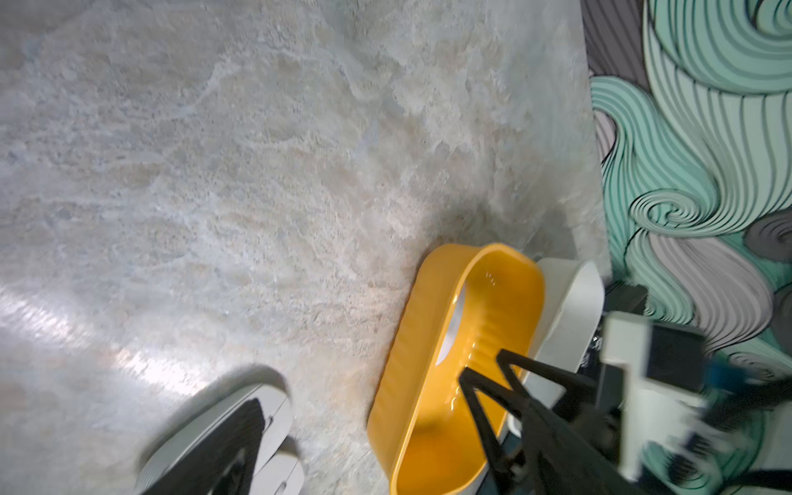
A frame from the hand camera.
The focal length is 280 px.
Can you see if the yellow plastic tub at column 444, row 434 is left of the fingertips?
no
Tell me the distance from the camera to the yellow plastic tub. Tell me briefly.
The depth is 35.6 cm.
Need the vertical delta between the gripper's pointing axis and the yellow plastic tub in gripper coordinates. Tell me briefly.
Roughly 26.8 cm down.
